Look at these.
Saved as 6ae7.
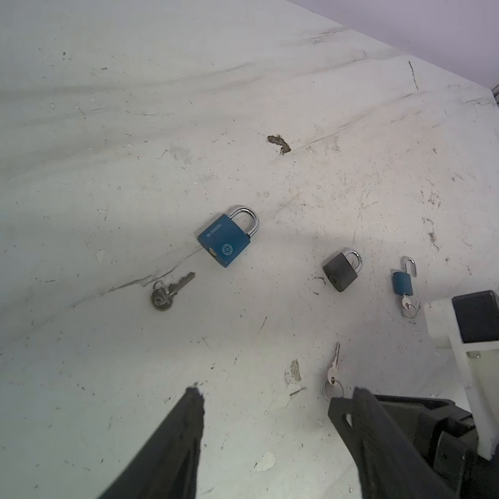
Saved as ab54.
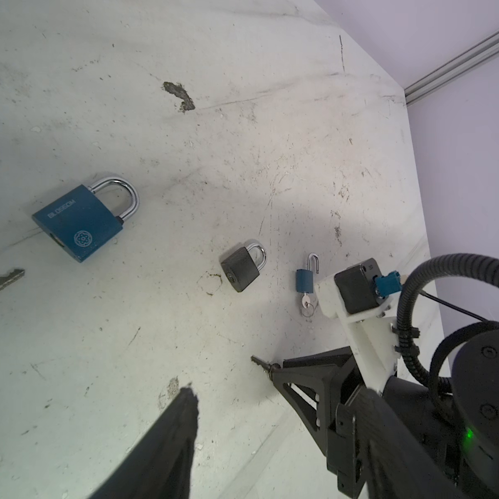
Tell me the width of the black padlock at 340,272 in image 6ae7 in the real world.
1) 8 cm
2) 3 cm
2

